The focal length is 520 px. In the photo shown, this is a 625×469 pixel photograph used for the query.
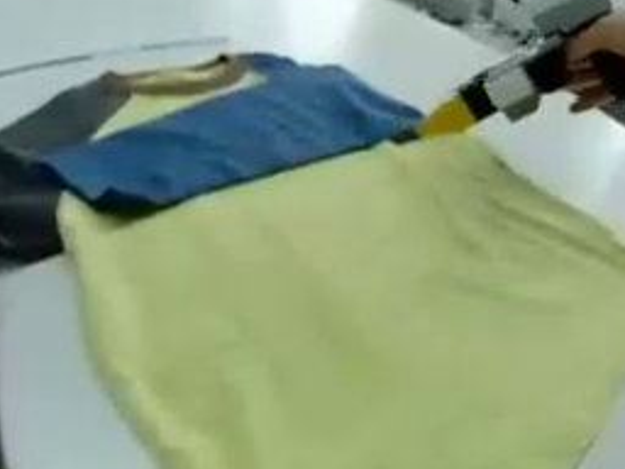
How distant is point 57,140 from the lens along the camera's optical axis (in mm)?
325

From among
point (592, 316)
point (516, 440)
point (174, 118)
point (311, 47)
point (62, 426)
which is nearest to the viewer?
point (62, 426)

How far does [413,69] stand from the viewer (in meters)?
0.585

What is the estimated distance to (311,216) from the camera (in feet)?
1.023

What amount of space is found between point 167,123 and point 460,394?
274mm

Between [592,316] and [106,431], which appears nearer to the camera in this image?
[106,431]

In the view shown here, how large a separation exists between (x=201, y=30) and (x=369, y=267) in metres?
0.410

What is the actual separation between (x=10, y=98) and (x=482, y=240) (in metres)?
0.386

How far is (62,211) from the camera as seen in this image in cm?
26.4

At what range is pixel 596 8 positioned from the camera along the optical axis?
1.041 ft

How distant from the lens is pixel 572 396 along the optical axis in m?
0.236

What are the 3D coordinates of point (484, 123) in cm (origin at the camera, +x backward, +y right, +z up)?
(-49.6, 17.3, 11.4)

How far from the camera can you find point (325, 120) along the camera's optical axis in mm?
415

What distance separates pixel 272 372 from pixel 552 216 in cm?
26.8

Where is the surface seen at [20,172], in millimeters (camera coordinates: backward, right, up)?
(-289, -184, 41)

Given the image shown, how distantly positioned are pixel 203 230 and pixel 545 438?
0.208m

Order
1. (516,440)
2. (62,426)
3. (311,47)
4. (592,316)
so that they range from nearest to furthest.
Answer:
(62,426), (516,440), (592,316), (311,47)

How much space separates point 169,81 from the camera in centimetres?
42.0

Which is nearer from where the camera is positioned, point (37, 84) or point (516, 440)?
point (516, 440)

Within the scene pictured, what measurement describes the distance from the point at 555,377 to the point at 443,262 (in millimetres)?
96

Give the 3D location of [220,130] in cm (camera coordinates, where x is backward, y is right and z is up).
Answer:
(-37.0, -6.7, 7.6)

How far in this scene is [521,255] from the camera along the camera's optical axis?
32.6 cm

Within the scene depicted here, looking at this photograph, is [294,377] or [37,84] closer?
[294,377]
